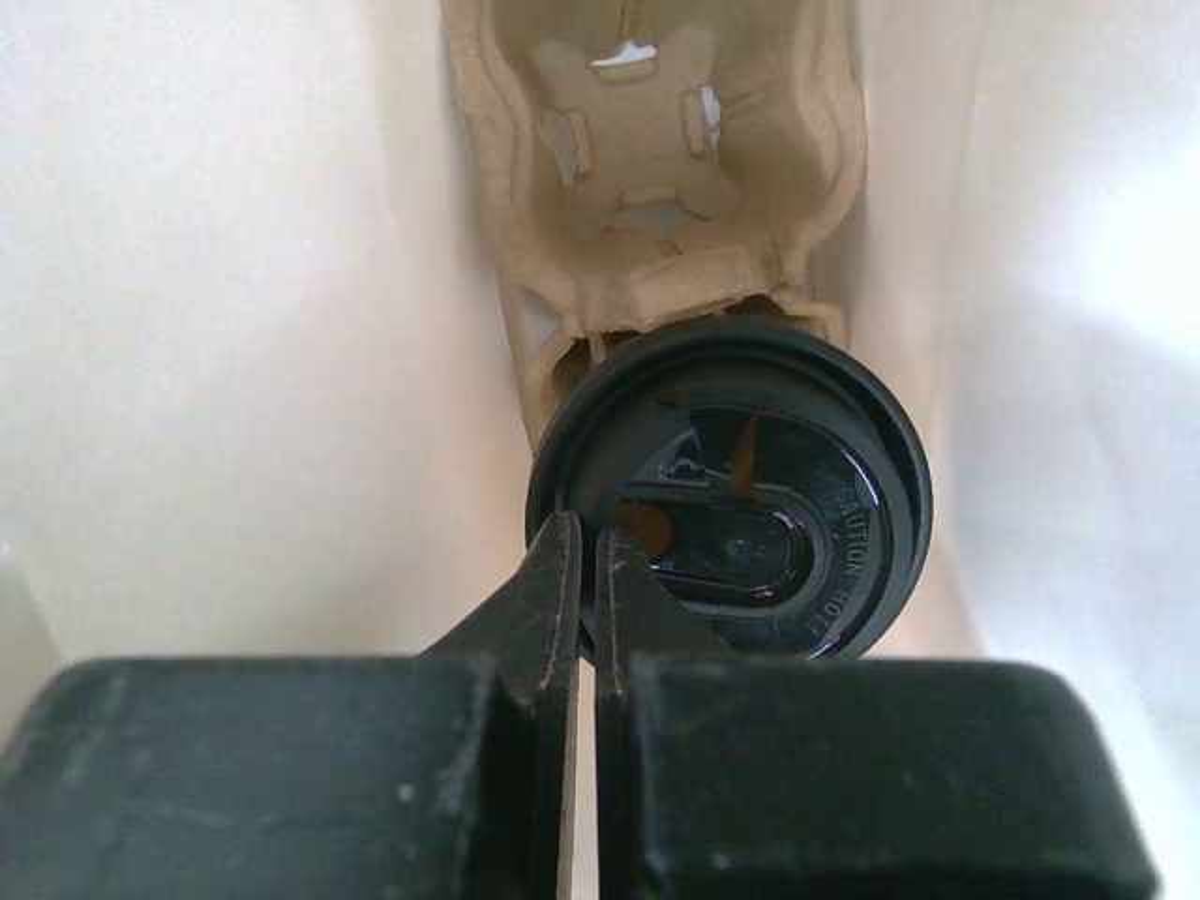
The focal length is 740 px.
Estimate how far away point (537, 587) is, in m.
0.101
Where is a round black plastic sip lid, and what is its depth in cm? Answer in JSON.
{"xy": [760, 464], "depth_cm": 14.0}
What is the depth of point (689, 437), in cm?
13.8
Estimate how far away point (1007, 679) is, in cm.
3.4
